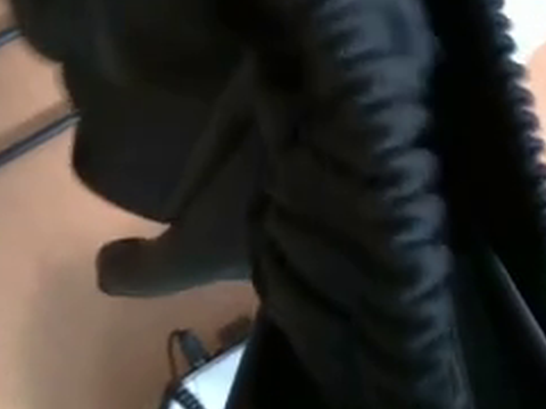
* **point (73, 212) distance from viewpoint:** 122 cm
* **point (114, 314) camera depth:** 121 cm
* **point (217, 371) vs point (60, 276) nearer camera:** point (217, 371)
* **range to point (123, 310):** 121 cm
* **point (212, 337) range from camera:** 122 cm
